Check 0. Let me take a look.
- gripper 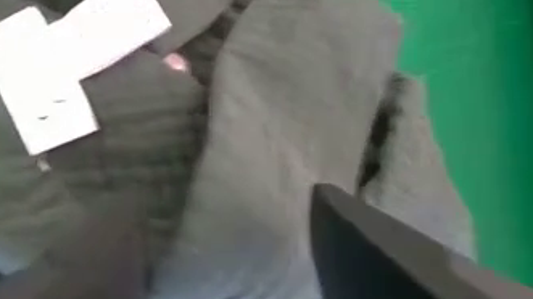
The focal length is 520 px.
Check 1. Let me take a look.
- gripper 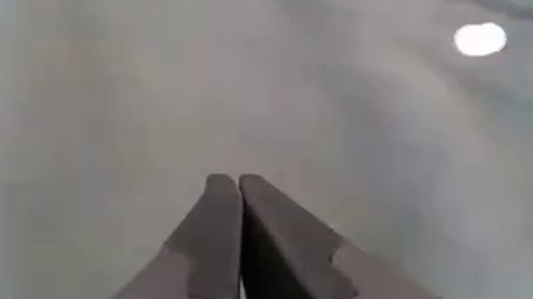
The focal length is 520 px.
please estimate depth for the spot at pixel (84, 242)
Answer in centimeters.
About 18.1 centimetres from the camera.
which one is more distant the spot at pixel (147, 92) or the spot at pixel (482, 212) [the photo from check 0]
The spot at pixel (482, 212) is deeper.
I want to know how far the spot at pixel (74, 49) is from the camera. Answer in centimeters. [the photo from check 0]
The spot at pixel (74, 49) sits about 14.3 centimetres away.
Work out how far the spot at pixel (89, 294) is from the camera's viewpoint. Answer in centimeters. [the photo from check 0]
Approximately 6.0 centimetres.
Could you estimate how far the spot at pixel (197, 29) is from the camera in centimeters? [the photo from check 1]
That's 20.4 centimetres.
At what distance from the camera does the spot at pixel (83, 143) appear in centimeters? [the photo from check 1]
Close to 18.6 centimetres.
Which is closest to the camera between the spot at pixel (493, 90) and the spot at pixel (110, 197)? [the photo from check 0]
The spot at pixel (110, 197), it seems.
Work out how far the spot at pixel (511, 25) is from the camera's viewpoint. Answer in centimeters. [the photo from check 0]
I'd say 36.8 centimetres.
